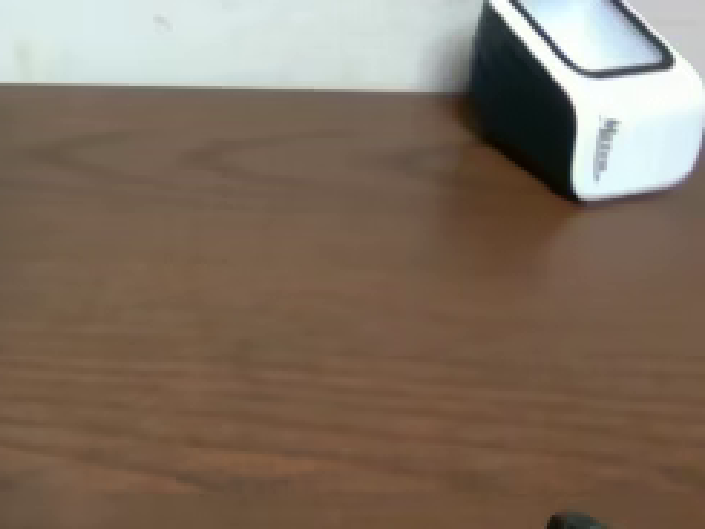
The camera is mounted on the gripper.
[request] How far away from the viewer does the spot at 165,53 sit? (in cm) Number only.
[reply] 58.7
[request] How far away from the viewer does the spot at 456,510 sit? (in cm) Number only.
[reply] 33.4
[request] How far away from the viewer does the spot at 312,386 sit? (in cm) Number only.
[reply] 37.3
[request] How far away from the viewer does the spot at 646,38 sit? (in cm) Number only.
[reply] 55.3
